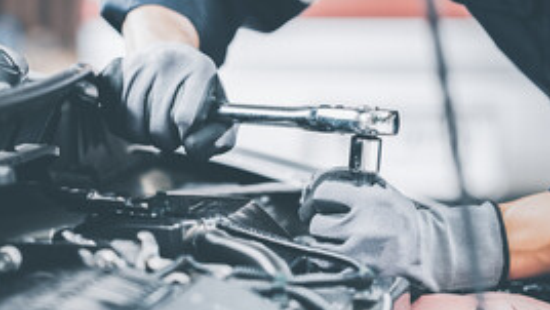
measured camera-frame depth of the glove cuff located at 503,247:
118.8 cm
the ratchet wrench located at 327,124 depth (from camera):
112.1 cm
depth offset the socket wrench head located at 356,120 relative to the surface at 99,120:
-18.9 cm
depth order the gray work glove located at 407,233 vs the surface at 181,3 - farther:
the surface at 181,3
